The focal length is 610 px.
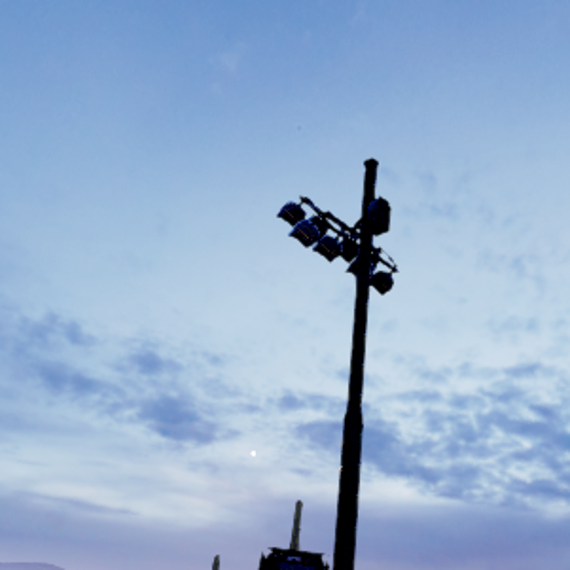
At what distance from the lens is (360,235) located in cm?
1232

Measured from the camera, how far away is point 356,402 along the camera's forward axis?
1048 cm

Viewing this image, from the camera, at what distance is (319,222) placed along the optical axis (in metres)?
12.8

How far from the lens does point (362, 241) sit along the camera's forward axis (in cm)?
1220
